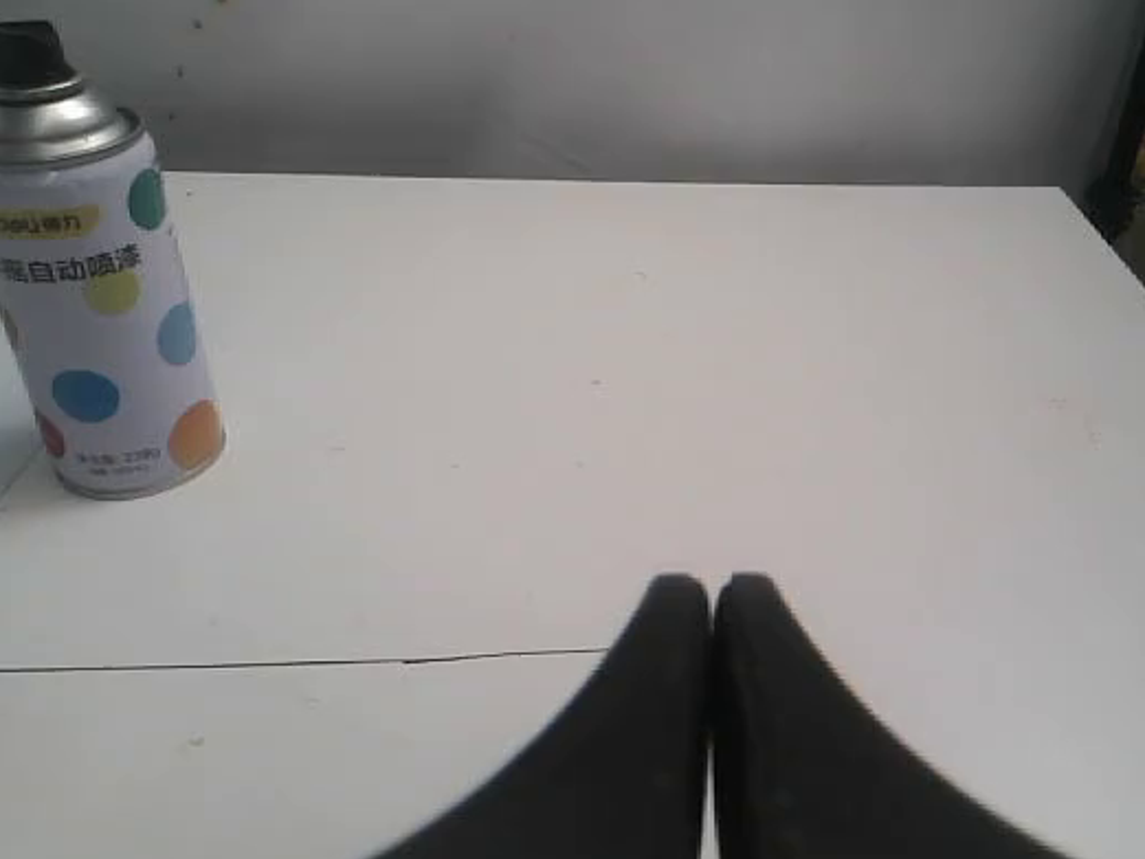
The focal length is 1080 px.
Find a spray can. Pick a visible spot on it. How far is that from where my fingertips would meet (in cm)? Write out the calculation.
Where the fingertips would meet: pixel (709, 709), depth ≈ 12.0 cm
Spray can: pixel (99, 297), depth ≈ 36.2 cm
Forward = object depth − fingertip depth = 36.2 − 12.0 = 24.2 cm
Right of the fingertips ≈ -19.8 cm
Down from the fingertips ≈ -6.9 cm
Straight-line distance = √(forward² + right² + down²) = √(24.2² + (-19.8)² + (-6.9)²) = 32.0 cm
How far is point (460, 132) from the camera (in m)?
0.747
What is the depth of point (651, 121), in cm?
75.1
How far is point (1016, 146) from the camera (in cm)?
78.2
